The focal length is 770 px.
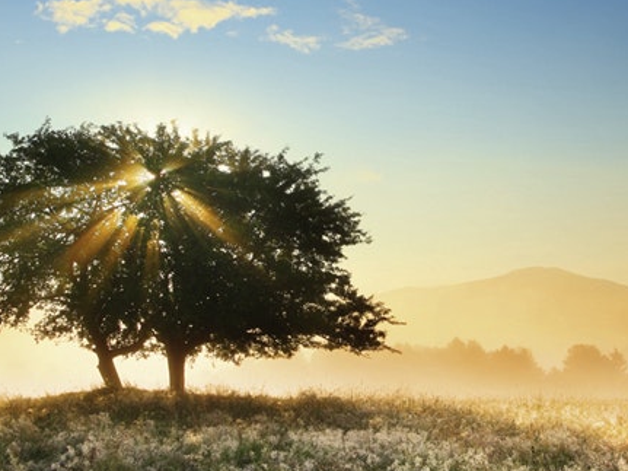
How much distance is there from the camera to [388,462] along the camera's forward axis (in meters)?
9.92

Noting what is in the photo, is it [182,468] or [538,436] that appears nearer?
[182,468]

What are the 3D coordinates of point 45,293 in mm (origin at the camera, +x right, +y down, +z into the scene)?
(-6870, 1536, 20679)

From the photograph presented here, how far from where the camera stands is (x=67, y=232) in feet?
67.5

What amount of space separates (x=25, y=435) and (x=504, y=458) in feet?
25.2

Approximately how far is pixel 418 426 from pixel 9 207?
1235 centimetres

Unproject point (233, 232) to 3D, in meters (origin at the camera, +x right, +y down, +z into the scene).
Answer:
(-1.99, -0.06, 19.91)

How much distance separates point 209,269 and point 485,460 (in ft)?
34.8

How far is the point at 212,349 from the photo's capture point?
70.8 ft

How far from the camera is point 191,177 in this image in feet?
68.2

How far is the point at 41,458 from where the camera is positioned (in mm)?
11086

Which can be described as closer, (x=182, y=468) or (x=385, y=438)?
(x=182, y=468)

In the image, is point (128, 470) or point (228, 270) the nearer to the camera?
point (128, 470)

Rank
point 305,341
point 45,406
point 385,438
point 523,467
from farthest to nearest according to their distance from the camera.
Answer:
point 305,341 → point 45,406 → point 385,438 → point 523,467

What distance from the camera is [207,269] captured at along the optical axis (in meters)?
19.1

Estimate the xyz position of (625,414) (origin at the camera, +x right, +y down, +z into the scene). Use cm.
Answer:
(815, 469, 1923)

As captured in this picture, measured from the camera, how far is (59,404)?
1797 cm

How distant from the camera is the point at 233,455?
10.7 meters

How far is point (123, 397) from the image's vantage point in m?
18.8

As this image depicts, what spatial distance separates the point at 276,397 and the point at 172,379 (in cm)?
313

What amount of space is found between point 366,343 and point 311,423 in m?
5.70

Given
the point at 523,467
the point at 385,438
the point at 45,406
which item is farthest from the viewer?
the point at 45,406

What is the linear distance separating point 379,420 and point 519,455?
4.48m
